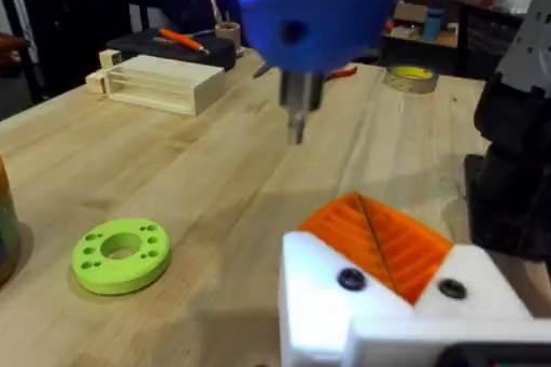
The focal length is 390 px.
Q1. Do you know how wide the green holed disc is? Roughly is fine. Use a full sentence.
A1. The green holed disc is approximately 3 inches in width.

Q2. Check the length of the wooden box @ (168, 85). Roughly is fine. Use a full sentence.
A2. The span of the wooden box @ (168, 85) along its longest direction is 8 inches.

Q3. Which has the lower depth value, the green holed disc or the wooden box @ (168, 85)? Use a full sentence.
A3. Comparing how far the green holed disc and the wooden box @ (168, 85) are from the camera, the nearer is the green holed disc.

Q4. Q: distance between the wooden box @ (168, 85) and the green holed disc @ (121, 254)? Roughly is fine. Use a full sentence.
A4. From the wooden box @ (168, 85) to the green holed disc @ (121, 254) it is 15 inches.

